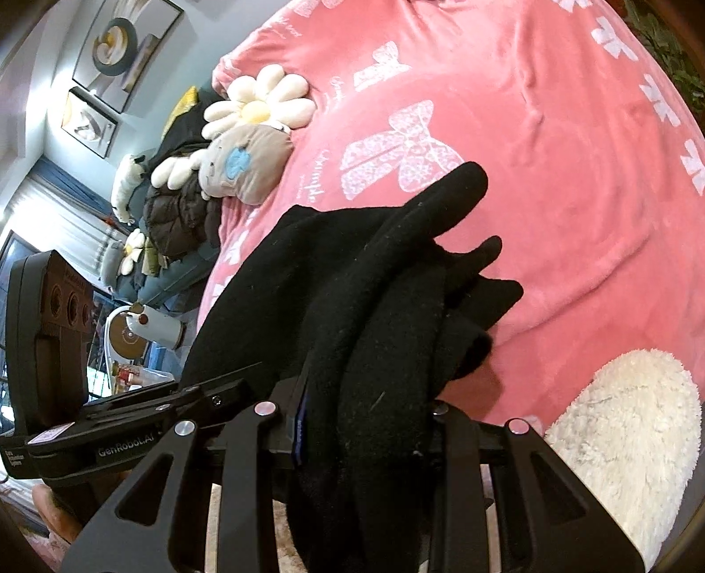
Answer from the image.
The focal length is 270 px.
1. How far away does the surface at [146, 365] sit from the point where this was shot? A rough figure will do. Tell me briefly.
In camera coordinates, the surface at [146, 365] has a depth of 190 centimeters.
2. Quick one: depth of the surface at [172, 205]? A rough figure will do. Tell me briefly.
From the viewpoint of this photo, the surface at [172, 205] is 97 centimeters away.
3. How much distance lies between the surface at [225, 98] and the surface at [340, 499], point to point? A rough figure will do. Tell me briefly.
The estimated distance from the surface at [340, 499] to the surface at [225, 98] is 151 centimeters.
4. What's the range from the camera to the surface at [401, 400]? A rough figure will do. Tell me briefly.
In this image, the depth of the surface at [401, 400] is roughly 8 centimeters.
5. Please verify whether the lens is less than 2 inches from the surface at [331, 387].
No
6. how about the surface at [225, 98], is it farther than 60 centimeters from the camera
Yes
